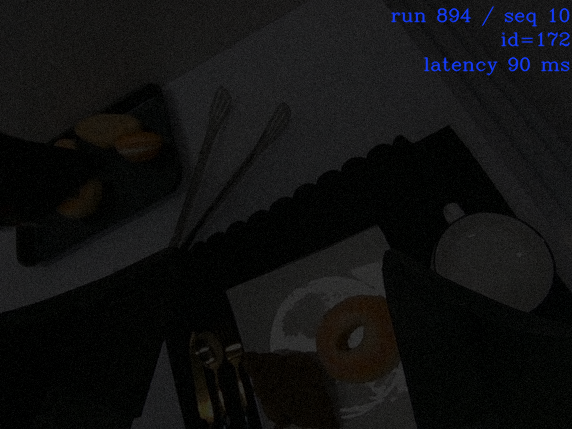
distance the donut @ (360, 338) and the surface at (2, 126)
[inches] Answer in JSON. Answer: {"value_in": 26.9}
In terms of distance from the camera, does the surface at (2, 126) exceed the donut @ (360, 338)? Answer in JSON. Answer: {"value": true}
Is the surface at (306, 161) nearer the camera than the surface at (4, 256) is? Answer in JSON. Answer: {"value": true}
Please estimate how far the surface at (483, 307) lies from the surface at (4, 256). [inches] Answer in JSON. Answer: {"value_in": 31.7}
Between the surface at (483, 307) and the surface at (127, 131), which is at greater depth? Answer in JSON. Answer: {"value": "surface at (127, 131)"}
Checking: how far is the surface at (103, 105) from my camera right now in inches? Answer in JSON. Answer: {"value_in": 25.0}
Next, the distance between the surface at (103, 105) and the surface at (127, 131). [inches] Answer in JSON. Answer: {"value_in": 3.8}
